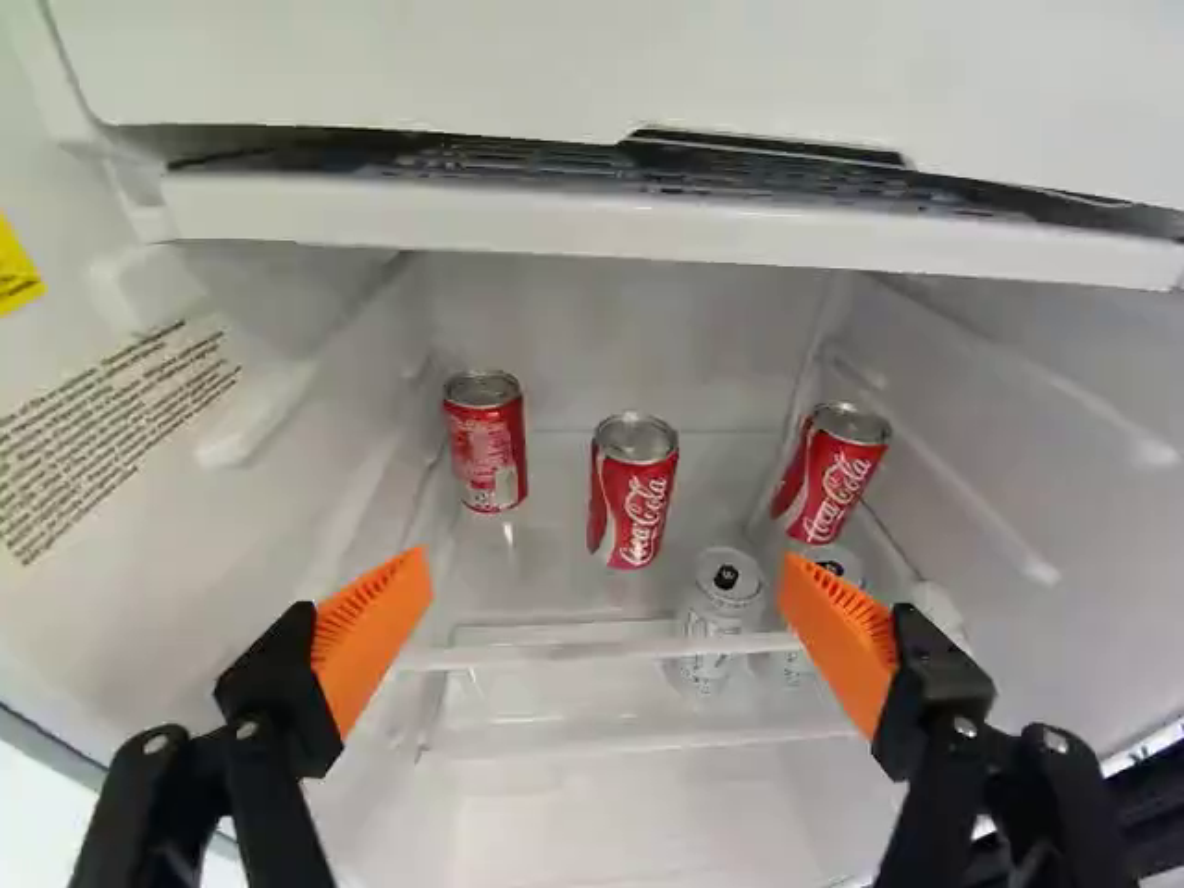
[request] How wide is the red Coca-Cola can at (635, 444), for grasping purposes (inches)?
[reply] 2.0 in
